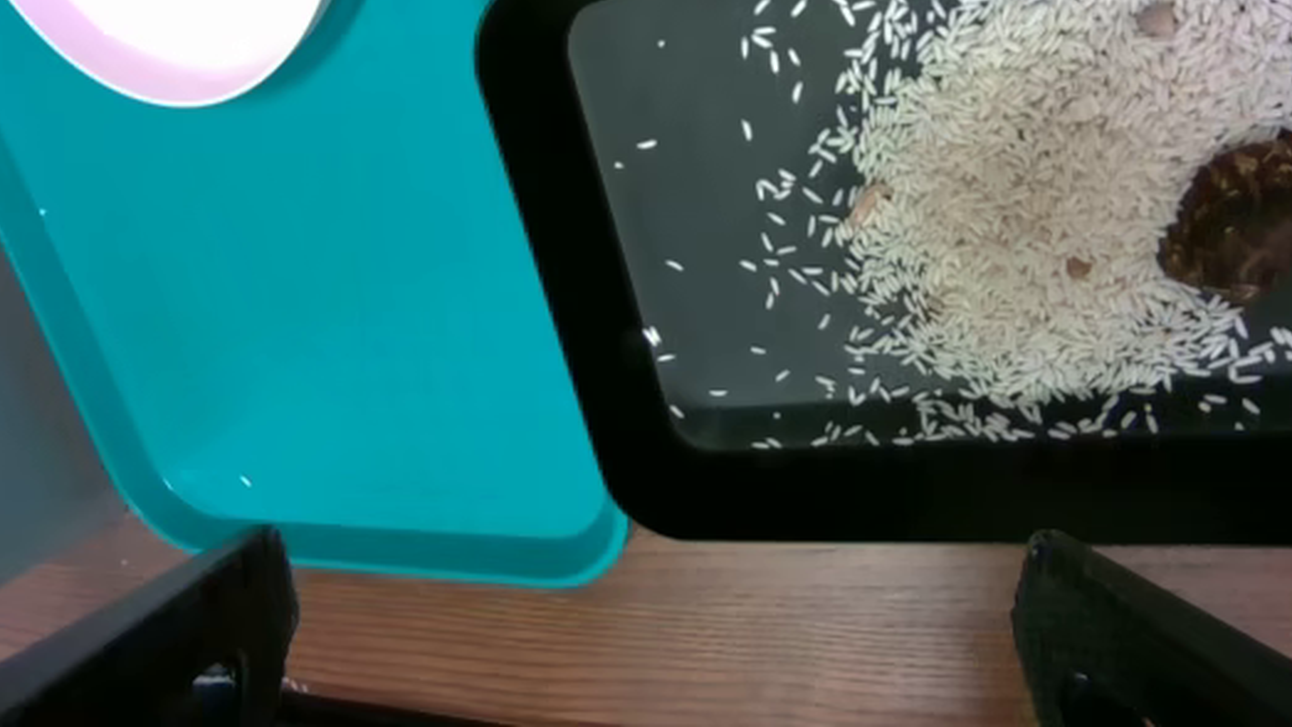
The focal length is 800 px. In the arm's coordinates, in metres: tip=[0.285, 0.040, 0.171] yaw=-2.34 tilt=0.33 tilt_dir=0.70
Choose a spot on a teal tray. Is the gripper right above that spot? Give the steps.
Teal tray: at (265, 243)
Going straight down, the gripper lands at: (836, 183)
Error right in the image ≈ -0.238 m
Error up in the image ≈ -0.050 m
Image right, in the arm's axes = (cos(yaw), sin(yaw)) = (cos(-2.34), sin(-2.34)) = (-0.696, -0.718)
Image up, in the arm's axes = (-sin(yaw), cos(yaw)) = (0.718, -0.696)
Move = error right × image right + error up × image up = -0.238 × (-0.696, -0.718) + (-0.050) × (0.718, -0.696) = (0.130, 0.206) m
Goal = tip + move = (0.285, 0.040) + (0.130, 0.206) = (0.415, 0.246) m
Distance to move = √(0.130² + 0.206²) = 0.244 m
Lined up (within 0.02 m)? 0.244 ≥ 0.02, so no
